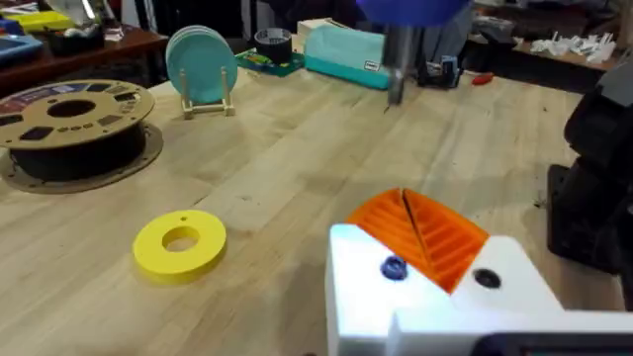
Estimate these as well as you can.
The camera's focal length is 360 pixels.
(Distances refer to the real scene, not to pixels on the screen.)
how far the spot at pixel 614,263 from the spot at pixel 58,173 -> 63.0 centimetres
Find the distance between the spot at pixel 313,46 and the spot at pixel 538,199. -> 55.0 centimetres
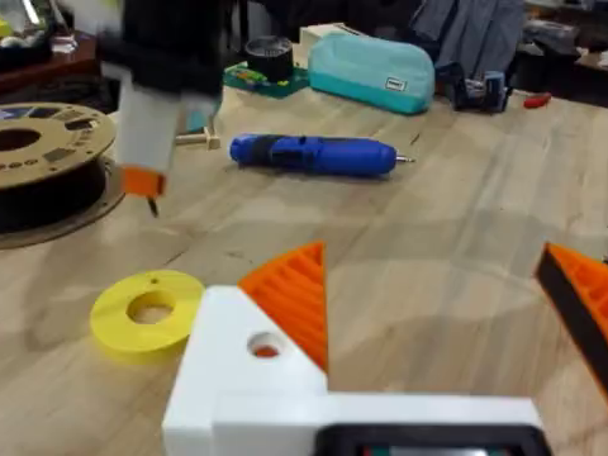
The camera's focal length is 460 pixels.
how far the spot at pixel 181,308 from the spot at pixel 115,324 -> 4.8 centimetres
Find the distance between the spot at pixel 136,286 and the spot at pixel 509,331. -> 31.1 centimetres
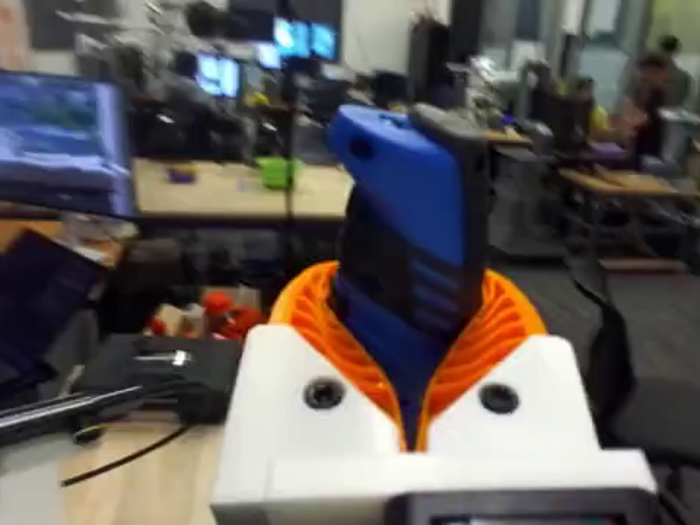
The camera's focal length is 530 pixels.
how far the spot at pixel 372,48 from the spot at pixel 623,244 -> 279.7 centimetres
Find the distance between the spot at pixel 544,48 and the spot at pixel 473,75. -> 90.8 centimetres
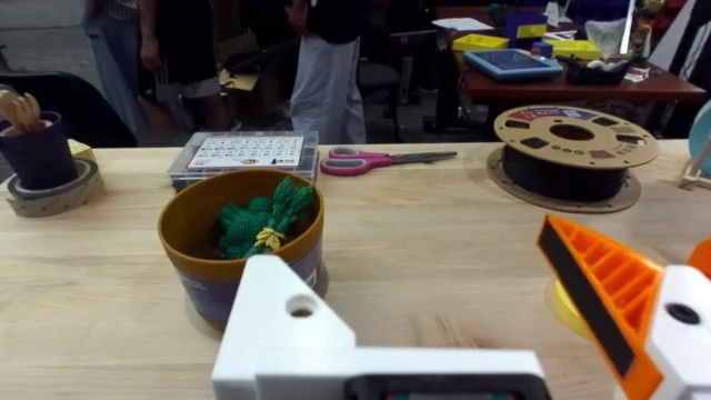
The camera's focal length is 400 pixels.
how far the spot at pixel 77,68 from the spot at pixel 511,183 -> 356.7 centimetres
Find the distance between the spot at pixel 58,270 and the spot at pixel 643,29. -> 171.5 centimetres
